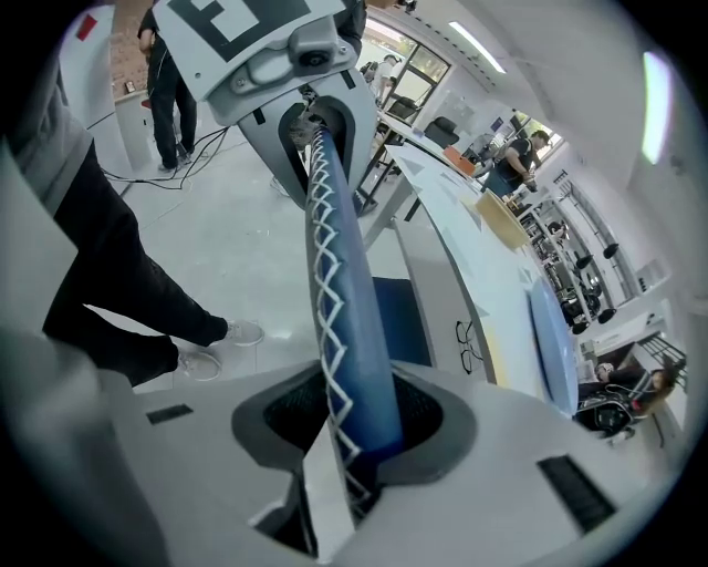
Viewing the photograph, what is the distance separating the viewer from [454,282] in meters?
0.485

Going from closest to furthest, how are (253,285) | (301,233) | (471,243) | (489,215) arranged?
(471,243)
(489,215)
(253,285)
(301,233)

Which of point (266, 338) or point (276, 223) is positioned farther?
point (276, 223)

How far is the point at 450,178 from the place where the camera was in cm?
33.6

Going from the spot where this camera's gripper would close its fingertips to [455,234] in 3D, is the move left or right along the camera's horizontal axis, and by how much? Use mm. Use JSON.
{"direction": "right", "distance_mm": 144}

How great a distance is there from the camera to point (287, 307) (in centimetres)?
82.7

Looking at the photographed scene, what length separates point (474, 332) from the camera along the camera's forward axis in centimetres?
41.4

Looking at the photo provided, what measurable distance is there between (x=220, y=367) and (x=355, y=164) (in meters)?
0.905

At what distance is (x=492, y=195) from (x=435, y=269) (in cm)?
26.1

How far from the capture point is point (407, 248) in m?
0.478

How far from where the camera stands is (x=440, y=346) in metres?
0.360

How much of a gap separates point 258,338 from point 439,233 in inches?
32.76

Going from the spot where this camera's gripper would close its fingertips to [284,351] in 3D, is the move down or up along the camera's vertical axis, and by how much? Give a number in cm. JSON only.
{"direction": "down", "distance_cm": 30.1}

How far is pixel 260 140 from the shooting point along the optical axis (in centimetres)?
8.8

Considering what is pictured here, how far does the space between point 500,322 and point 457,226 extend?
0.143m

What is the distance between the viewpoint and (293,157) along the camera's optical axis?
4.32 inches

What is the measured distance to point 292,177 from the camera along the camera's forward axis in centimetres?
11.8

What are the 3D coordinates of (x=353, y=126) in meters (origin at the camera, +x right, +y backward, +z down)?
(-0.001, -0.098, -0.111)

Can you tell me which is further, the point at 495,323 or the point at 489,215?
the point at 489,215

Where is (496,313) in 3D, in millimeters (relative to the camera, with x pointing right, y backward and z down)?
(162, -154, 41)

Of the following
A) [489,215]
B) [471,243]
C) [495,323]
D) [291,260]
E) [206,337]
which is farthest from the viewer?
[291,260]

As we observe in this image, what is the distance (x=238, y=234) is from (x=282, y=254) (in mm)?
322

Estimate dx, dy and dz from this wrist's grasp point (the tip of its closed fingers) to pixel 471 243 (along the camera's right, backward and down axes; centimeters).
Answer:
(17.6, -10.2, -10.3)

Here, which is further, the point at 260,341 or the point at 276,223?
the point at 276,223

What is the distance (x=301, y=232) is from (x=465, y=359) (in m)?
1.095

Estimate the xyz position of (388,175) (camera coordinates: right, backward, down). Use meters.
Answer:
(0.467, -2.017, -1.381)

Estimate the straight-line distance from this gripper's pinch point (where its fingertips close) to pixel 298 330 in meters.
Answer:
0.772
